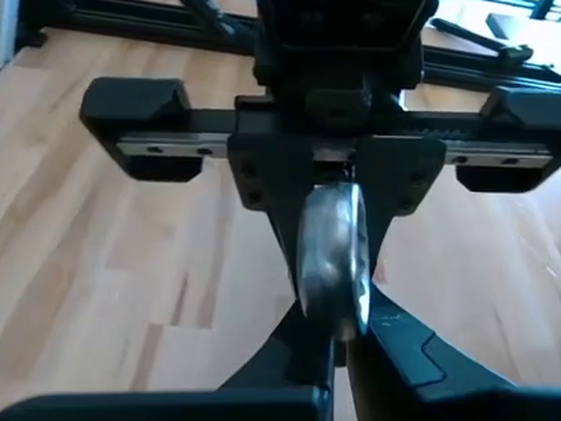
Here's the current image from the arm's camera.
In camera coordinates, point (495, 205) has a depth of 0.438 m.
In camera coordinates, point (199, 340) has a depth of 0.302 m.
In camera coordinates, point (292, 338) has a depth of 0.073 m.
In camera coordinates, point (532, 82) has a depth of 0.609 m.
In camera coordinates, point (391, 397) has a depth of 0.064 m.
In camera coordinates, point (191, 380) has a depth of 0.283 m.
